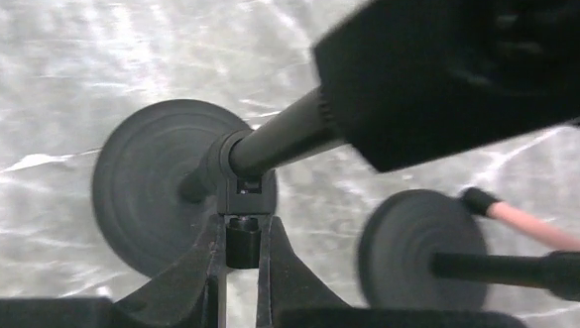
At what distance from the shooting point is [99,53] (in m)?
0.27

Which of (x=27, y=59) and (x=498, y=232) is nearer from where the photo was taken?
(x=27, y=59)

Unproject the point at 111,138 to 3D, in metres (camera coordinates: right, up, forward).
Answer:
(-0.103, 0.015, 0.243)

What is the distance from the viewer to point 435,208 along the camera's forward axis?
0.32 m

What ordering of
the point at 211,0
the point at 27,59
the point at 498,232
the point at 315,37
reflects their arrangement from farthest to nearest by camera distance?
the point at 498,232 > the point at 315,37 > the point at 211,0 > the point at 27,59

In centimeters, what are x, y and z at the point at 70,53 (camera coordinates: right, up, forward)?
(-13.8, 7.0, 26.2)

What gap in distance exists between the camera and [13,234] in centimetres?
23.4

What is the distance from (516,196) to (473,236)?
71 mm

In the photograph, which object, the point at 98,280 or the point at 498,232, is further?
the point at 498,232

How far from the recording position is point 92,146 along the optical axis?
0.26 meters

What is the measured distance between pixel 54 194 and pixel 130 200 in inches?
1.98

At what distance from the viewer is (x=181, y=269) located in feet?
0.31

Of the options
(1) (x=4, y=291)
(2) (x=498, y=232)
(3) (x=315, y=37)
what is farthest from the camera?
(2) (x=498, y=232)

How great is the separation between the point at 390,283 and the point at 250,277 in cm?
23.2

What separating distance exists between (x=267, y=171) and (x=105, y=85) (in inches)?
7.21

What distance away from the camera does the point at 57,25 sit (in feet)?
0.86

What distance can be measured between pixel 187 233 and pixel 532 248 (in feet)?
0.95

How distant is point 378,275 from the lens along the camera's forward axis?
0.983 feet

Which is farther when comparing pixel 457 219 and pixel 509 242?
pixel 509 242

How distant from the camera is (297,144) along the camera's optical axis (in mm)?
92

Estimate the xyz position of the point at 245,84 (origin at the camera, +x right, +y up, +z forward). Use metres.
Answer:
(-0.032, 0.055, 0.300)

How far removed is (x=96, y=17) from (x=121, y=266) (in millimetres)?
159

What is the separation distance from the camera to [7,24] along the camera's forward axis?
0.25 m
